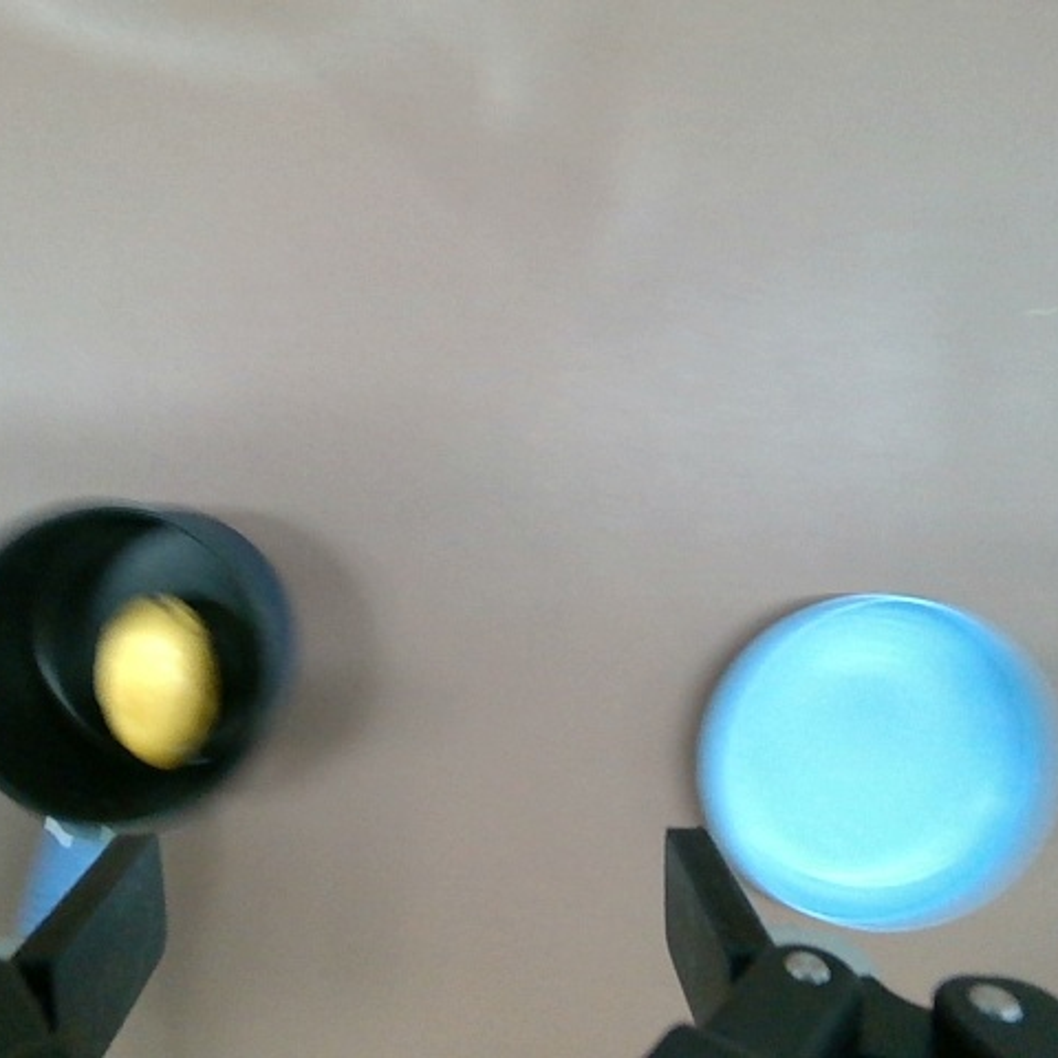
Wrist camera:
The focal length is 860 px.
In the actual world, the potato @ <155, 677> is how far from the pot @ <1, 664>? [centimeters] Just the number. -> 8.6
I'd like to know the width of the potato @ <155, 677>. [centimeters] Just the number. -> 6.6
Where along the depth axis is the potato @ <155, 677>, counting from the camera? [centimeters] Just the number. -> 46.2
